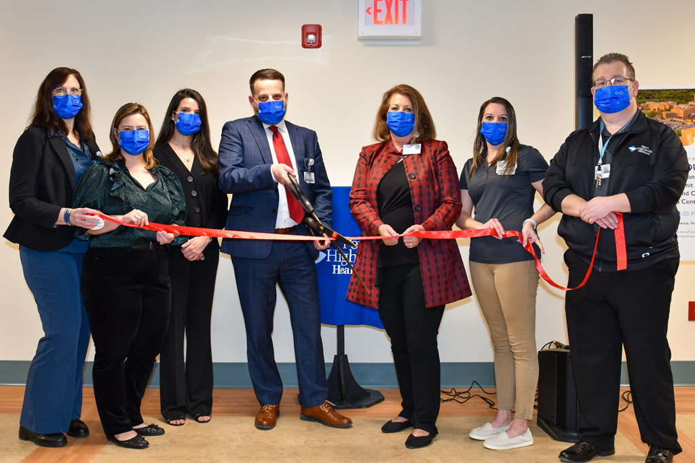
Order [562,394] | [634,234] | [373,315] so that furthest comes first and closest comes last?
[373,315], [562,394], [634,234]

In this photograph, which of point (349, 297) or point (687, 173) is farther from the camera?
point (349, 297)

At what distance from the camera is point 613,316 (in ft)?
8.85

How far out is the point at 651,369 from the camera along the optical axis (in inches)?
102

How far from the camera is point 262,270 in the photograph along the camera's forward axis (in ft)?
10.5

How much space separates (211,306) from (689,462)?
103 inches

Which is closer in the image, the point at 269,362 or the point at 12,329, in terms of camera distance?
the point at 269,362

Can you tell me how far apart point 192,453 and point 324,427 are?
0.74m

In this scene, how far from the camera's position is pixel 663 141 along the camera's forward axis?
2.58 m

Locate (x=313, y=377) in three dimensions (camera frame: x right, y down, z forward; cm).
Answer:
(-19, 83, 328)

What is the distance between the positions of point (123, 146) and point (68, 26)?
179 centimetres

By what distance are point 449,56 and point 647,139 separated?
6.05ft

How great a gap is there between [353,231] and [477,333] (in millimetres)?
1296

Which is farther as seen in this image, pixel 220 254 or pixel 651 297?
pixel 220 254

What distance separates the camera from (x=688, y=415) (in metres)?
3.42

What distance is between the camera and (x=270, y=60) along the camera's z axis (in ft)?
13.6

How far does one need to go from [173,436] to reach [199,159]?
1.53 metres

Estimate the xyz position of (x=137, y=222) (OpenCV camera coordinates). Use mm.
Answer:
(-1001, -45, 2740)

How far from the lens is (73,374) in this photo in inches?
117

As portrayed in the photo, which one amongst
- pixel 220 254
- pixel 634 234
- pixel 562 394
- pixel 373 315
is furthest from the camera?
pixel 220 254

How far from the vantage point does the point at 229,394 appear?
396 cm

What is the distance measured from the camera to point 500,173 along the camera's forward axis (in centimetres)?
295

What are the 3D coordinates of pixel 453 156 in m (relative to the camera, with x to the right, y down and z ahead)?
(0.78, -0.55, 4.20)
